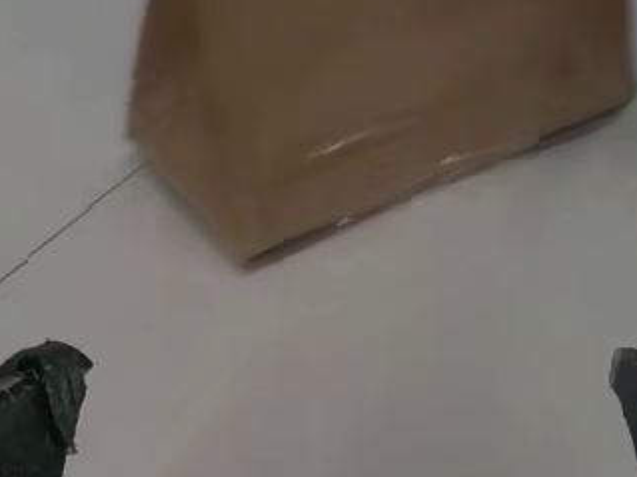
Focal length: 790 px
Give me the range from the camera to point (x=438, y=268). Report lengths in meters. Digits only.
0.314

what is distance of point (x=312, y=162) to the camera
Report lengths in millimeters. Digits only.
291

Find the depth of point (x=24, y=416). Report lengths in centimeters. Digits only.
8.3

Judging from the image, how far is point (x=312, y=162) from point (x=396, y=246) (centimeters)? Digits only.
5.6

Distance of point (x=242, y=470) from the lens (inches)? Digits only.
9.3

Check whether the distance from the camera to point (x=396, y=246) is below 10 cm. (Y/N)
N.

